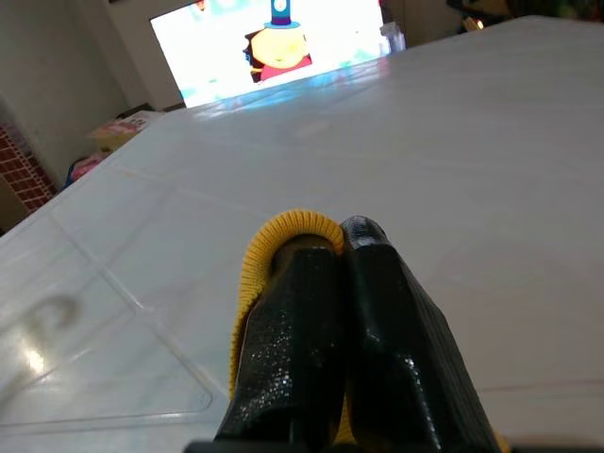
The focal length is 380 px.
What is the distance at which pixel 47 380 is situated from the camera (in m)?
0.201

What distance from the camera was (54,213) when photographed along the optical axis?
0.463 m

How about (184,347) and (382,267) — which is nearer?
(382,267)

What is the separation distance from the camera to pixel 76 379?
0.195 m

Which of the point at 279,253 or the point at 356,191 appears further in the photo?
the point at 356,191

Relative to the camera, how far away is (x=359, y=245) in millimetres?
77

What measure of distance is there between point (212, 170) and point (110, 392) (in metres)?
0.275

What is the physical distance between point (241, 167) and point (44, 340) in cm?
23.0

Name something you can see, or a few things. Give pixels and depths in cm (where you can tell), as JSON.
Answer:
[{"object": "screen", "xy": [273, 42]}, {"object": "yellow ribbed hem", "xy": [282, 231], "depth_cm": 8.5}]

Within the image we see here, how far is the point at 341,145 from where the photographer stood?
37.1cm

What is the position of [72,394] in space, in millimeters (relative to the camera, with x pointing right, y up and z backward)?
(-112, -84, -186)

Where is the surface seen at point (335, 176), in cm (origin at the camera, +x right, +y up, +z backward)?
(2.8, 3.7, -31.1)

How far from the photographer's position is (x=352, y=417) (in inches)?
2.64

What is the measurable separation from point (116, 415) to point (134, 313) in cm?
7.1

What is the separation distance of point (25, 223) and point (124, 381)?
38.2cm

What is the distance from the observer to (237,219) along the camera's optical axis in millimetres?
295

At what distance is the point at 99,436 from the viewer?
161 millimetres
